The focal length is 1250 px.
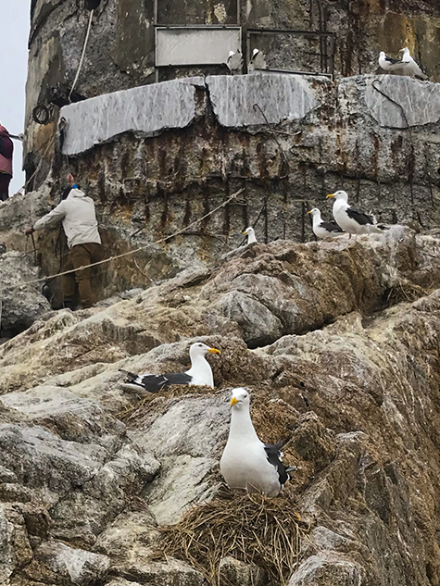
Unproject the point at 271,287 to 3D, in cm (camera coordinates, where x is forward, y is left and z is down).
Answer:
(936, -39, -4)

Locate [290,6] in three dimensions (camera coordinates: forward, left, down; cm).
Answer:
(1510, -83, -339)

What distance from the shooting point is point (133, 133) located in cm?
1349

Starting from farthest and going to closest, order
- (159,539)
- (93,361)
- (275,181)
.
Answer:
(275,181) → (93,361) → (159,539)

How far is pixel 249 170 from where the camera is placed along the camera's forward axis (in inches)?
517

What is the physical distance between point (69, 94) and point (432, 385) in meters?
8.14

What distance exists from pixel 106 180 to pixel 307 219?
87.2 inches

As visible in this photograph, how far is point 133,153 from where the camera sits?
13.4 meters

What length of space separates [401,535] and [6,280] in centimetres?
797

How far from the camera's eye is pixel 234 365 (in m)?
7.58

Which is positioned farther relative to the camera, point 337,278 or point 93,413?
point 337,278

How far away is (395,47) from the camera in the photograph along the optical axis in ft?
50.3

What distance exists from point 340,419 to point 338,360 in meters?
0.81

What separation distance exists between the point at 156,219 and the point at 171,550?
8129mm

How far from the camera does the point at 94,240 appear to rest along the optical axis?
13.0m

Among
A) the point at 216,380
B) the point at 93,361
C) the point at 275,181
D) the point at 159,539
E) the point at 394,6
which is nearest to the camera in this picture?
the point at 159,539

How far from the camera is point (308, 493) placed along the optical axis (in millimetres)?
5887

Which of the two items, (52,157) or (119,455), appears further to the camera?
(52,157)

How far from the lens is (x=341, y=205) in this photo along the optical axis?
11658mm

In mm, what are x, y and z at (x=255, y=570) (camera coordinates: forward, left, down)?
(5199, -149, 1174)

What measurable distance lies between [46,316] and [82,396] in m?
5.73

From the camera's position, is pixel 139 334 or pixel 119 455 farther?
pixel 139 334

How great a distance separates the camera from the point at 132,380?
738 cm
